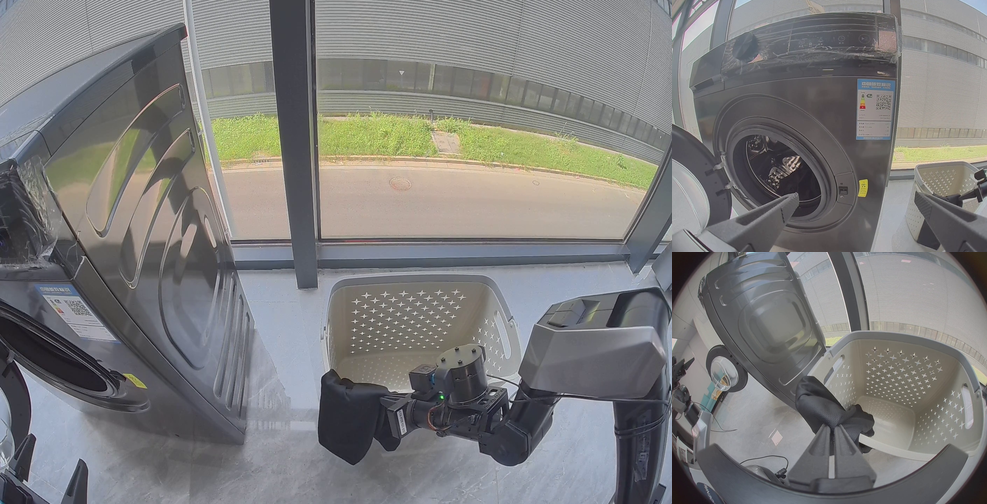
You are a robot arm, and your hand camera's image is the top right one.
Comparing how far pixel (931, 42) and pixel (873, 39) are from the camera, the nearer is pixel (873, 39).
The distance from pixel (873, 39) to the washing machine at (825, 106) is 14.2 cm.
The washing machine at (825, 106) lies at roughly 22.5 cm from the camera.
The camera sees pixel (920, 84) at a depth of 70.4 cm.
